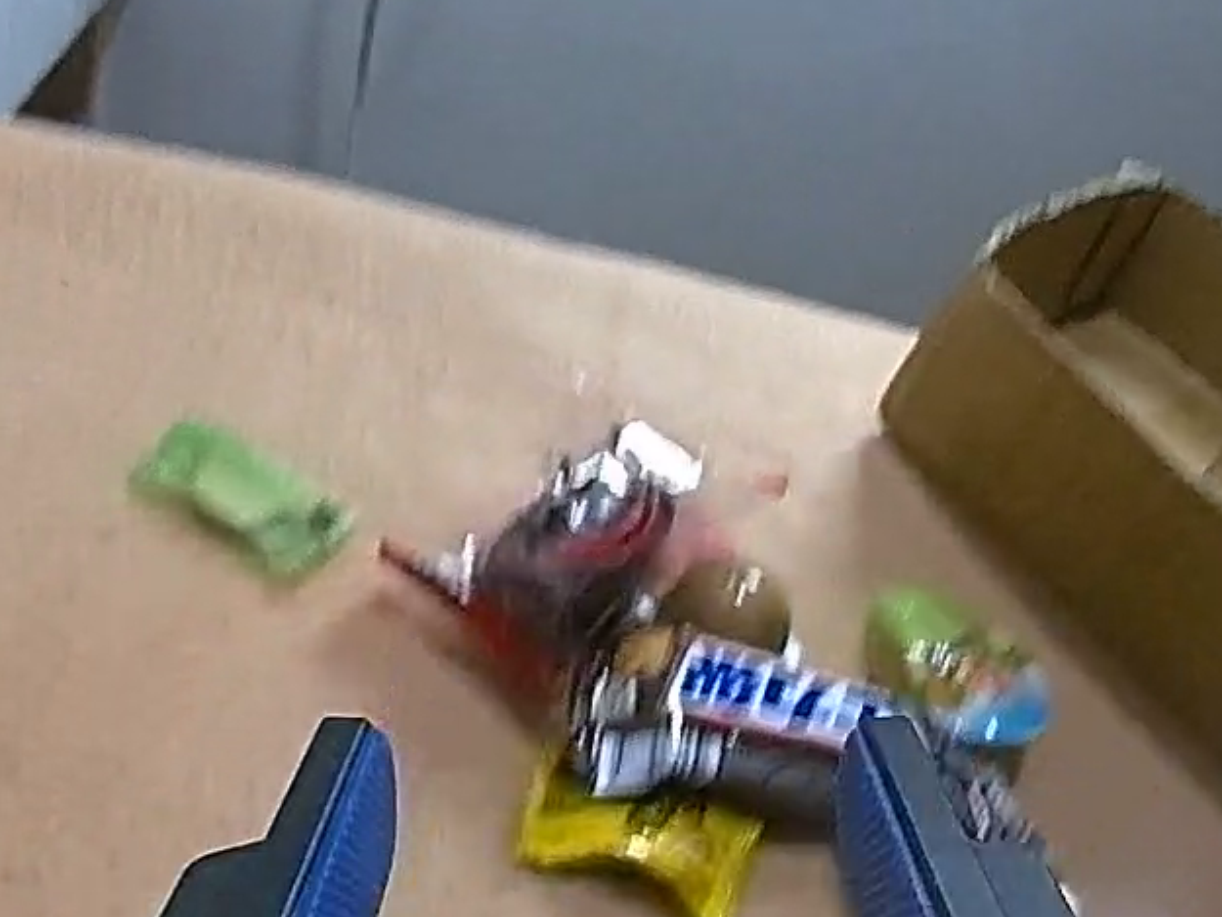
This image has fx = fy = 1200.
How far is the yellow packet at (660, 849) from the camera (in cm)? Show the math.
Actual size ≈ 4.5 cm
Endpoints: (528, 795), (745, 884)
Size in the image = √((745 - 528)² + (884 - 795)²) = 235 px
Distance from the camera = focal length · actual size / size in the image = 1200 · 4.5 / 235 = 23.0 cm
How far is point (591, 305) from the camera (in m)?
0.33
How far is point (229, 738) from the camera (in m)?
0.21
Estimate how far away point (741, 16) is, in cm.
70.7
